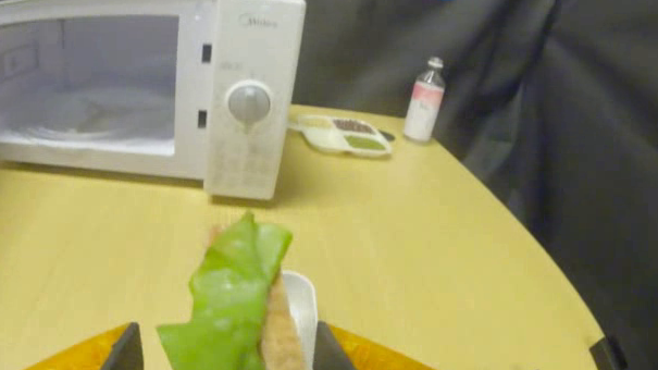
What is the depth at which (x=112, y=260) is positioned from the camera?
0.873 ft

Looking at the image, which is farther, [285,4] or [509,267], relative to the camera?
[509,267]

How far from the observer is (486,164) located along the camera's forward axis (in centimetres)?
95.1

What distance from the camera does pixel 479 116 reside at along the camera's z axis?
2.935ft

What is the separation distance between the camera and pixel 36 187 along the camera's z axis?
313 millimetres

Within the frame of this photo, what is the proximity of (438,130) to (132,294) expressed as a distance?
0.840 meters

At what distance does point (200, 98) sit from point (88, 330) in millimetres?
279

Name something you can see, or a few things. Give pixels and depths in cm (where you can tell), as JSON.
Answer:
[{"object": "microwave", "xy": [231, 82], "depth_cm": 31.3}, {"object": "small bottle", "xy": [425, 100], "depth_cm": 66.6}, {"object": "shallow dish", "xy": [345, 134], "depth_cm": 64.4}, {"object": "small white tray", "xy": [309, 305]}]

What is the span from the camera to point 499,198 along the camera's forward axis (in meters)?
0.954

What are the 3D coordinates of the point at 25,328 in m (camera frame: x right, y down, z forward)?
(-0.223, 0.131, 0.170)

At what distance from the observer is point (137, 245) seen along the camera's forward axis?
0.964 ft

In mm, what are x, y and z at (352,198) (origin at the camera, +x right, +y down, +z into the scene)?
(34, 21, 475)

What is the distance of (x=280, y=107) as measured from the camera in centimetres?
34.1

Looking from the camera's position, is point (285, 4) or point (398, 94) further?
point (398, 94)

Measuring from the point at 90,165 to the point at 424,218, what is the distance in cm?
44.8

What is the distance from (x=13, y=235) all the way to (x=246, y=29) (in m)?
0.333

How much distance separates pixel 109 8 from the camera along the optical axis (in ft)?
0.840
